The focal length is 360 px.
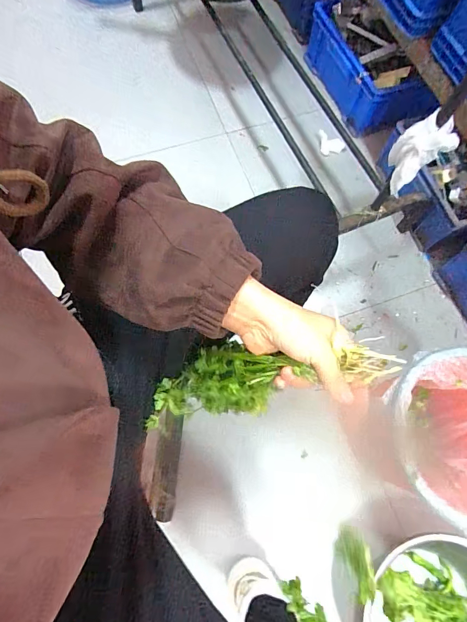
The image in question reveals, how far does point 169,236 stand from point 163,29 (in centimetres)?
116.2

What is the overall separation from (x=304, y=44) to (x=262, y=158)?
1.290ft

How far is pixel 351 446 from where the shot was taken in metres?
0.74

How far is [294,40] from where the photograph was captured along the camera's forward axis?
109.2 cm

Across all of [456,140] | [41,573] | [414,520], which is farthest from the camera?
[414,520]

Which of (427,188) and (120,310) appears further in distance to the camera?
(427,188)

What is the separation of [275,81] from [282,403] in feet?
2.97

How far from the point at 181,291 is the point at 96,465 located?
13.3 cm

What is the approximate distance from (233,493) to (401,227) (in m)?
0.75

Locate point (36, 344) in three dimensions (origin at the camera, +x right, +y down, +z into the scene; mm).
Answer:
(-105, 18, 191)

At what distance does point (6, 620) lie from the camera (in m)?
0.15

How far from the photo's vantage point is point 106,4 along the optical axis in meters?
1.17

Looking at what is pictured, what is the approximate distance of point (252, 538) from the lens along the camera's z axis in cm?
69.5

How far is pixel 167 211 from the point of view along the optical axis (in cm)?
29.1

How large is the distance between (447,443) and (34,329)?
72.3 centimetres

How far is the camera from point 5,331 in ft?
0.60

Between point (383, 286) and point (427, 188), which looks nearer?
point (427, 188)

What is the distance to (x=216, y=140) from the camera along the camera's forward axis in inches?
41.74

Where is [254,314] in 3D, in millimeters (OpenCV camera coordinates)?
(17, 3, 287)

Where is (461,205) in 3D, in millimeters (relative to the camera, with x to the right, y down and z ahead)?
(502, -233, 786)

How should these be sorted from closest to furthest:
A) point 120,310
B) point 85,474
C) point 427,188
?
point 85,474 < point 120,310 < point 427,188

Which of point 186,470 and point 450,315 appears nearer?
point 186,470

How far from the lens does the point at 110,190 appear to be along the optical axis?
267 millimetres
